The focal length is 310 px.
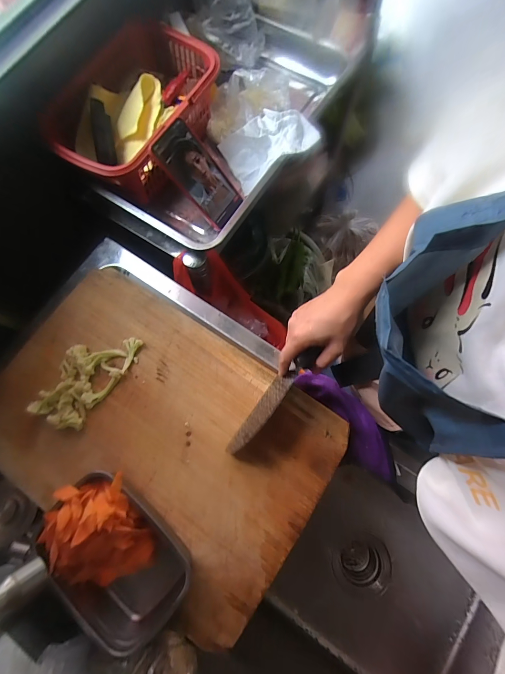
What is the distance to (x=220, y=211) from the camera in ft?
1.705

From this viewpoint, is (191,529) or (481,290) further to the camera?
(191,529)

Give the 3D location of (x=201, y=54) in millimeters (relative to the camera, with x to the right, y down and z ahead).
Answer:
(-80, -447, 487)

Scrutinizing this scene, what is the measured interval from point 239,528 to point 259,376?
7.88 inches

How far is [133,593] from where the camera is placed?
1.286 feet

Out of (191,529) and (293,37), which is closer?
(191,529)

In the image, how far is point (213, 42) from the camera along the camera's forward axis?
1.772 ft

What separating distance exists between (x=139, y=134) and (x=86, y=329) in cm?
31.2

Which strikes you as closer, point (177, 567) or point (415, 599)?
point (177, 567)

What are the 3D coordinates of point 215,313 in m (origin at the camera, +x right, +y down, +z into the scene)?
(-0.060, -0.037, 0.498)

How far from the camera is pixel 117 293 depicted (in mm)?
489

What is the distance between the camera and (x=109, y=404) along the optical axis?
0.443 metres

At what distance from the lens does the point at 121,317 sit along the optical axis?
0.478 meters

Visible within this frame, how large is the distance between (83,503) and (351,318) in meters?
0.379

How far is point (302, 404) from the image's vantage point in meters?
0.439

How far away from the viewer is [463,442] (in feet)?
0.632

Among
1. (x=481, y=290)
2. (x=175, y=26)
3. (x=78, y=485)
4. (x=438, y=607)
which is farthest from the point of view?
(x=438, y=607)

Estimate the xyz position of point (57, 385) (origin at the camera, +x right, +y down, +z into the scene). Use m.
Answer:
(-0.280, 0.070, 0.443)

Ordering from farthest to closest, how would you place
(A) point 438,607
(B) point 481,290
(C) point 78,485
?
1. (A) point 438,607
2. (C) point 78,485
3. (B) point 481,290

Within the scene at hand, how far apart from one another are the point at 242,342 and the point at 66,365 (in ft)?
0.867

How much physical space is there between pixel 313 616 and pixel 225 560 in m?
0.314

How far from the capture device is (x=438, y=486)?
0.263 meters

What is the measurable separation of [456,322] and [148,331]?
39.3cm
